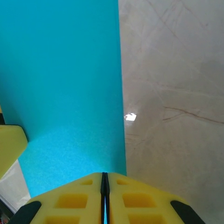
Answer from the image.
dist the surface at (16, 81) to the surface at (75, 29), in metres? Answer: 0.053 m
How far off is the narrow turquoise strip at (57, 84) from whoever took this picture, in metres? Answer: 0.089 m
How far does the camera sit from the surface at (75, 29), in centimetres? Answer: 7.2 cm
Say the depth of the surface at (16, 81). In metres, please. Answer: 0.102 m
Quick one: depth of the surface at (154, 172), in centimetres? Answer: 8.1 cm
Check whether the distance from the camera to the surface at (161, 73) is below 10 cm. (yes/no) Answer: Yes
